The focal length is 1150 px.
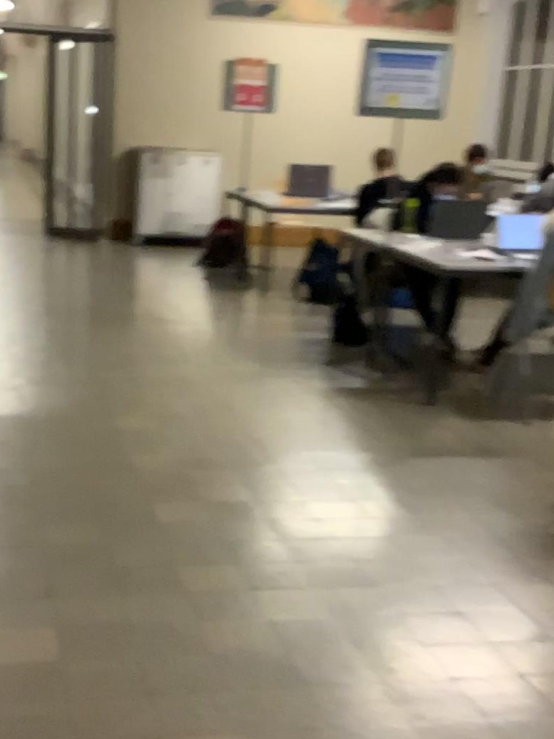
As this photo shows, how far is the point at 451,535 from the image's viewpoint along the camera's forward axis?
4006 millimetres

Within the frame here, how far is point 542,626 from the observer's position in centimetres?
334

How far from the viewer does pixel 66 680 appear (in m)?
2.78

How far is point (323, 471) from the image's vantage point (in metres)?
4.60

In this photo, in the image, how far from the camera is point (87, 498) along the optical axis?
4047mm

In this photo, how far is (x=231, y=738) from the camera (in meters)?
2.59

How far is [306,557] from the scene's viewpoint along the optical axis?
3.71 meters

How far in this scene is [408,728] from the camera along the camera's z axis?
107 inches
